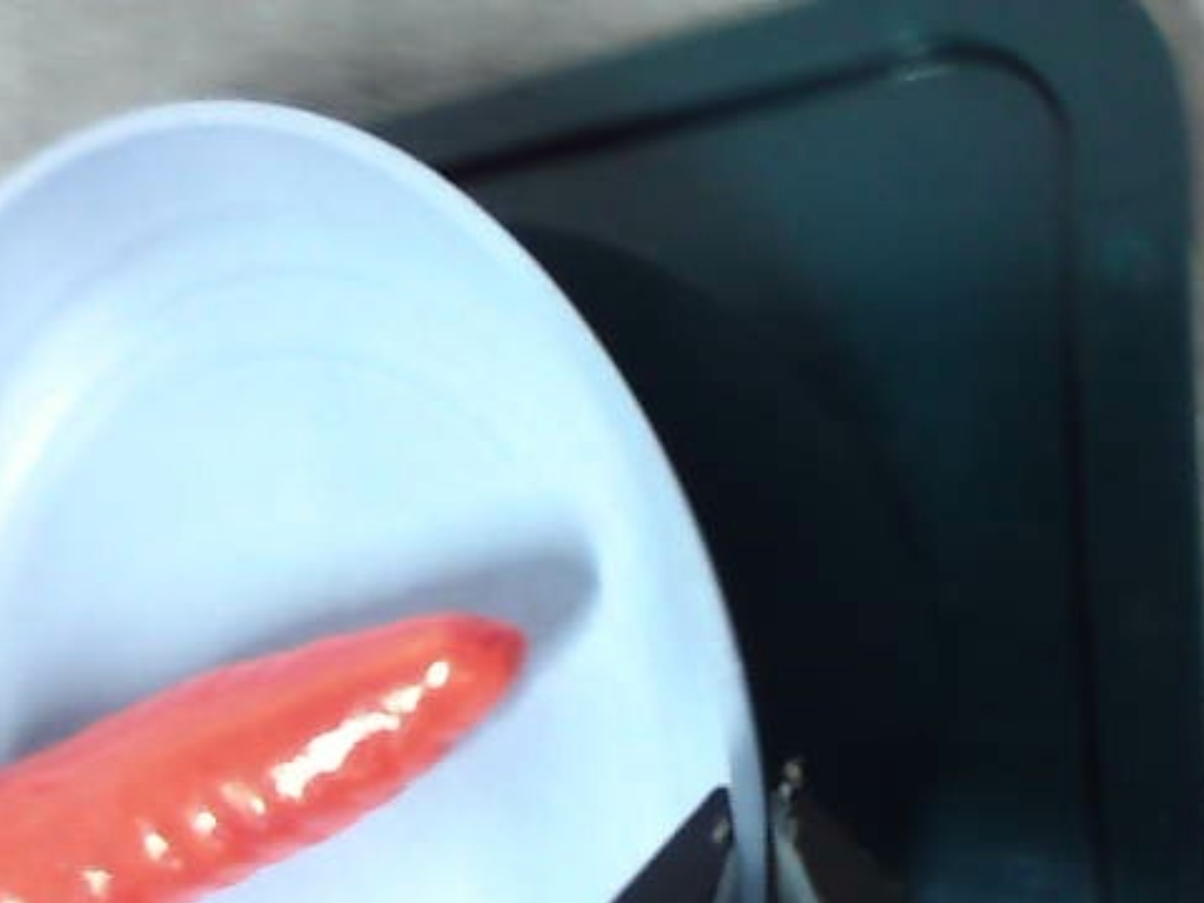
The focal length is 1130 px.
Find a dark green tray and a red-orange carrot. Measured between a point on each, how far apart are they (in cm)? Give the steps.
Dark green tray: pixel (869, 244), depth ≈ 14.7 cm
Red-orange carrot: pixel (71, 846), depth ≈ 15.9 cm
Gap in the image plane ≈ 13.7 cm
Depth gap = 15.9 - 14.7 = 1.2 cm
Distance = sqrt(gap in the image plane^2 + depth gap^2) = sqrt(13.7^2 + 1.2^2) = 13.8 cm
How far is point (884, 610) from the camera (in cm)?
14.9
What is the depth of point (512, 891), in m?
0.17
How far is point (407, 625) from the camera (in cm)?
14.7
